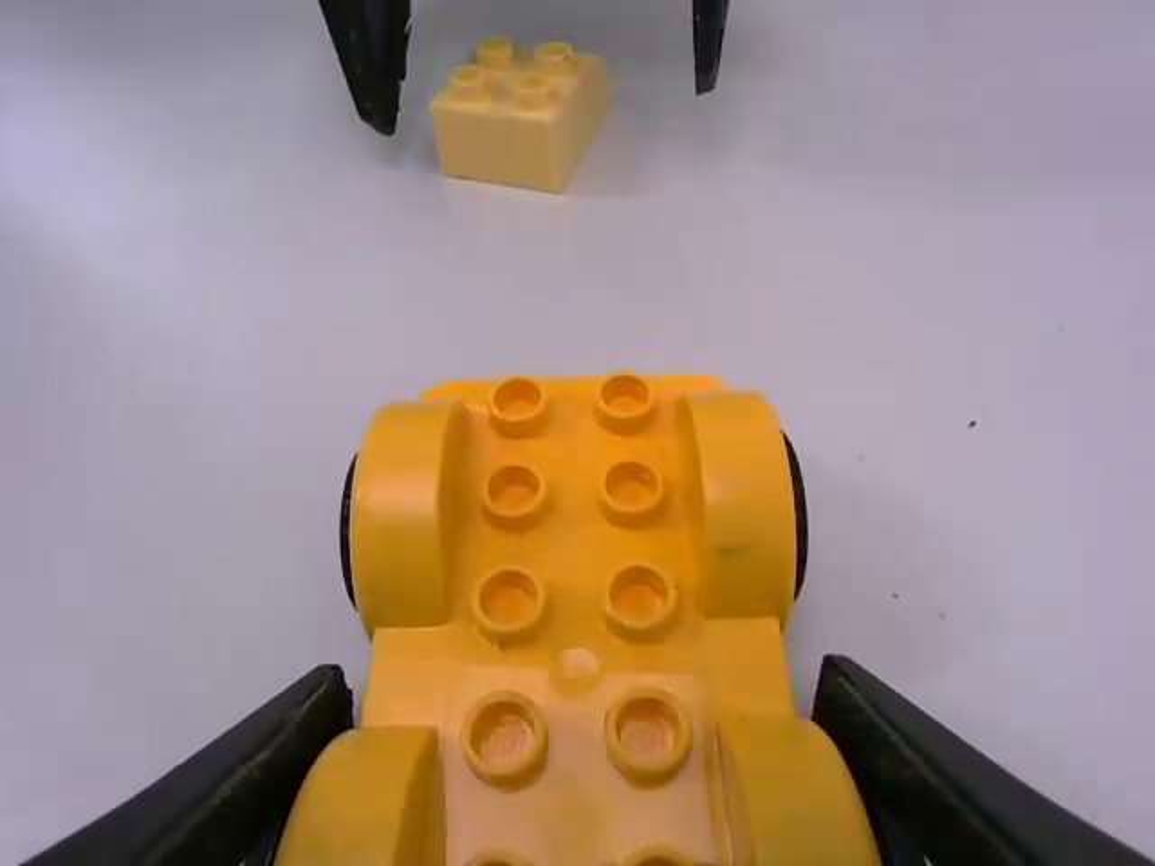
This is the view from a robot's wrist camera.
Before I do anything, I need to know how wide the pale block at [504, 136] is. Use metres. 0.04 m
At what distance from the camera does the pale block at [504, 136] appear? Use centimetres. 17 cm
